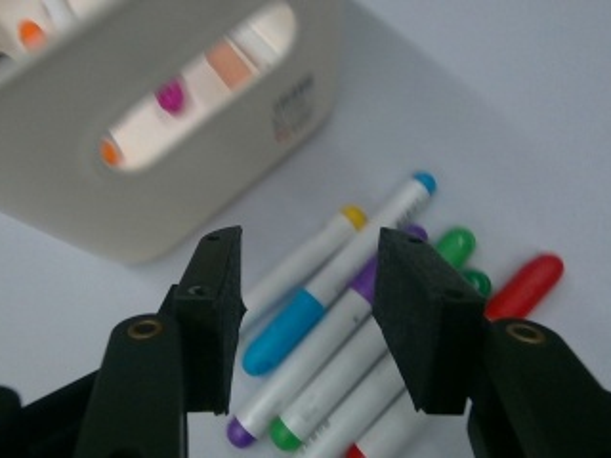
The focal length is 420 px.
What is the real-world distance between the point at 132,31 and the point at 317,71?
101mm

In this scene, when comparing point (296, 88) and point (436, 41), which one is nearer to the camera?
point (296, 88)

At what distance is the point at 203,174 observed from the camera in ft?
0.604

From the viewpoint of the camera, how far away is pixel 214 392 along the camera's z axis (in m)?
0.073

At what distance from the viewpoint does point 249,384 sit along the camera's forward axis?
0.664ft

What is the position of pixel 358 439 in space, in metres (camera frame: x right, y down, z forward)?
(0.023, 0.093, 0.186)

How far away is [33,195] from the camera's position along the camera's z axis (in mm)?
126

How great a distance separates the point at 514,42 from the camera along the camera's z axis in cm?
26.2

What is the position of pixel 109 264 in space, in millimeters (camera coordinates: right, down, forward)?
(-111, 20, 226)

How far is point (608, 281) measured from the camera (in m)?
0.214

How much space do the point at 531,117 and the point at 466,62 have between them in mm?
51

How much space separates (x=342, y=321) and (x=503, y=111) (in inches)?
6.05

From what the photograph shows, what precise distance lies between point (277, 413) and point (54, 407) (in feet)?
0.481

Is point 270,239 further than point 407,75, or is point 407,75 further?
point 407,75

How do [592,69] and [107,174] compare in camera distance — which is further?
[592,69]

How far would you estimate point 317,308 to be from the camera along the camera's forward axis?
0.203 metres

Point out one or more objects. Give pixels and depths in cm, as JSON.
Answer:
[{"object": "bin", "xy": [54, 163], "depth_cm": 11.9}, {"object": "blue-capped marker", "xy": [314, 310], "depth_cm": 20.3}]

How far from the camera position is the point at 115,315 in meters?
0.217
